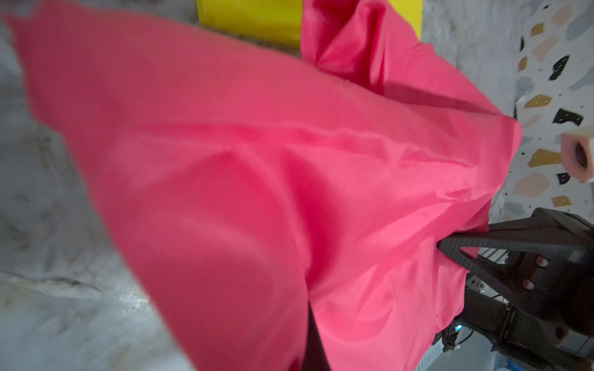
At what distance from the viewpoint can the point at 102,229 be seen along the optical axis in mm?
120

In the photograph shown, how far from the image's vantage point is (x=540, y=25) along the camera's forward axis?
45.2 cm

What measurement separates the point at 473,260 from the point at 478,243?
19 millimetres

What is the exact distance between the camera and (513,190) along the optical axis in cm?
51.1

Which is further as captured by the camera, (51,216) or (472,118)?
(472,118)

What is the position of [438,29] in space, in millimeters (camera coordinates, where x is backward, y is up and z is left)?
(-270, 196, -187)

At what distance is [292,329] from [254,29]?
157 mm

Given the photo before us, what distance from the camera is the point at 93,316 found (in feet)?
0.404

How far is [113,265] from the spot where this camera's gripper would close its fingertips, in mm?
113

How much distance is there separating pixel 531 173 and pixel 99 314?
770mm

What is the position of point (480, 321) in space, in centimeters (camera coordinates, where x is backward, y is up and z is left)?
(-34.3, -20.2, -30.8)

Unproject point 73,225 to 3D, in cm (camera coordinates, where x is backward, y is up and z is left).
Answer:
(-11.4, -1.7, 12.1)

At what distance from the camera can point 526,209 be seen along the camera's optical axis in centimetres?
49.5

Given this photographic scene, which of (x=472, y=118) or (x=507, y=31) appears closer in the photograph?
(x=472, y=118)

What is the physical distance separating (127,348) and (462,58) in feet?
1.603

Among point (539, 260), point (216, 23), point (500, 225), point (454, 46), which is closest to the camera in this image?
point (216, 23)

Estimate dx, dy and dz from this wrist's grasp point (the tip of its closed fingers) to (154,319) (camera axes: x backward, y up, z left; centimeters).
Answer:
(-4.5, -3.0, 9.4)

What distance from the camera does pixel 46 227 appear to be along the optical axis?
109 mm

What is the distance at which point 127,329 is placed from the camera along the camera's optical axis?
0.435ft

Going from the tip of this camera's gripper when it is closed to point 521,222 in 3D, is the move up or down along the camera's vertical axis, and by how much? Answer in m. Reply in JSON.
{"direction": "up", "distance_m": 0.024}

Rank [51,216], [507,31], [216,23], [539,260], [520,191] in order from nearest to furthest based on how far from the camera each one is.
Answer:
[51,216] < [216,23] < [539,260] < [507,31] < [520,191]

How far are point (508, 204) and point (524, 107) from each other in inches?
8.48

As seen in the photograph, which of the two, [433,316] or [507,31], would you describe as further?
[507,31]

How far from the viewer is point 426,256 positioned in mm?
180

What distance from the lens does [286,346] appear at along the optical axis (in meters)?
0.067

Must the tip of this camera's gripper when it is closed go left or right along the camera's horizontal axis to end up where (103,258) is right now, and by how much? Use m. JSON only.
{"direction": "left", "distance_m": 0.112}

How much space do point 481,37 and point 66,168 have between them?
1.728 ft
